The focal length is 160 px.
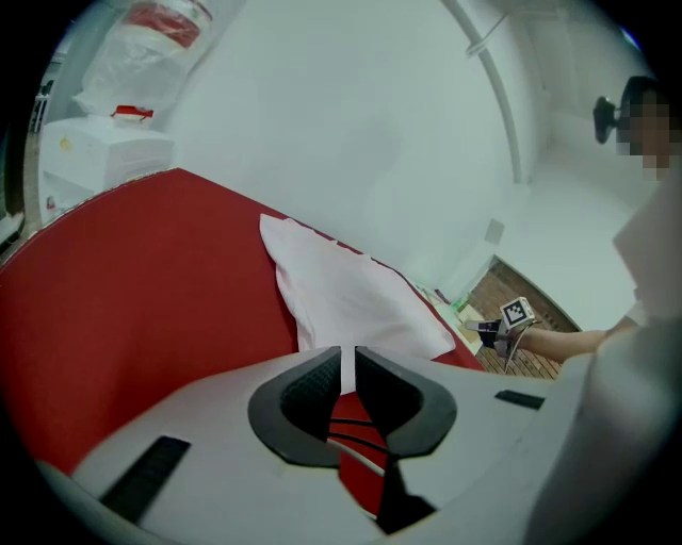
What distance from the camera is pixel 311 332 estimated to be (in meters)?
0.176

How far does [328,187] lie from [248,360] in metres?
0.584

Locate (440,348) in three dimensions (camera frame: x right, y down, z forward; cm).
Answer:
(24.2, 20.2, 34.7)

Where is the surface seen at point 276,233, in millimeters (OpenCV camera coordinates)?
(-154, -80, 346)

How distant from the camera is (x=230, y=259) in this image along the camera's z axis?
8.32 inches

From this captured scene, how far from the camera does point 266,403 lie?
0.046 meters

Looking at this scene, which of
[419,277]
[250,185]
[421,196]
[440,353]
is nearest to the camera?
[440,353]

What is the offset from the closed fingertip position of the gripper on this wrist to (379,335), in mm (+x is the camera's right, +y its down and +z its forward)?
(53, 62, 151)

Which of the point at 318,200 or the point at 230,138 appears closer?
the point at 230,138

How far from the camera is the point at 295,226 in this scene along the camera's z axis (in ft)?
1.517

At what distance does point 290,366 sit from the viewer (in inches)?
3.01

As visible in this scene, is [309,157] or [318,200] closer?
[309,157]

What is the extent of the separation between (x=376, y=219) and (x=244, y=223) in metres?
0.561

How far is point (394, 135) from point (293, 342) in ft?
2.430

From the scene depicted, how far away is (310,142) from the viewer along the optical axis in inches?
17.39

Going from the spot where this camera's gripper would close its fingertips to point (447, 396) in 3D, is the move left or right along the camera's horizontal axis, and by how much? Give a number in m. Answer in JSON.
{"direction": "right", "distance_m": 0.033}

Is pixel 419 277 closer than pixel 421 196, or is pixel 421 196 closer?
pixel 421 196

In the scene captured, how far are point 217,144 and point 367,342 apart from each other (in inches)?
25.42

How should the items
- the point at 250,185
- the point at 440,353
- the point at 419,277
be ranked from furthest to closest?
the point at 419,277 → the point at 250,185 → the point at 440,353

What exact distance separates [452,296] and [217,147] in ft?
5.933

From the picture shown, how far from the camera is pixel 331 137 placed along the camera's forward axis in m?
0.454

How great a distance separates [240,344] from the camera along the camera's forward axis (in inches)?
5.15

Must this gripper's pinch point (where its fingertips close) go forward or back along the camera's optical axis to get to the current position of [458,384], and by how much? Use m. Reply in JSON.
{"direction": "back", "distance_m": 0.057}

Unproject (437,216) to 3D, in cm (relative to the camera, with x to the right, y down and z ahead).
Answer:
(55.0, -31.0, 85.4)

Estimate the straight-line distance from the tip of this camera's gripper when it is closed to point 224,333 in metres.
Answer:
0.125

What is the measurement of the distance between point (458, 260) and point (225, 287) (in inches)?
62.95

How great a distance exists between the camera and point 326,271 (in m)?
0.343
